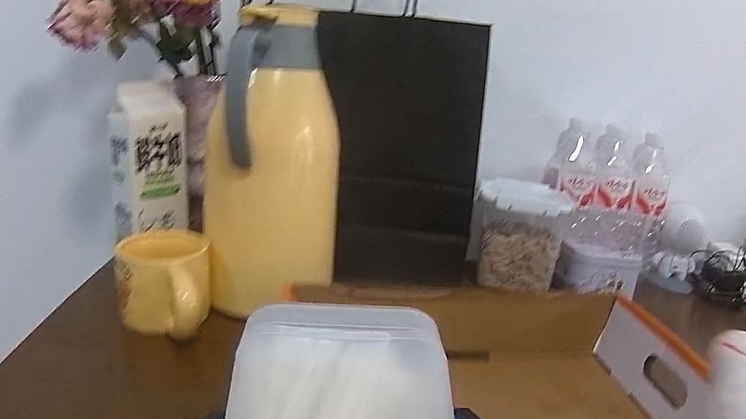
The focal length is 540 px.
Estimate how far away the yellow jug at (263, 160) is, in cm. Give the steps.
True size ≈ 13.1 cm
Endpoints: (206, 158), (337, 164)
Apparent size = √((337 − 206)² + (164 − 158)²) = 131 px
Distance from the camera = focal length × true size / apparent size = 540 × 13.1 / 131 = 54.0 cm
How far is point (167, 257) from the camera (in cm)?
55.1
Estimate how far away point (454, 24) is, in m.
0.56
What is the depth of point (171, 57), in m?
0.58
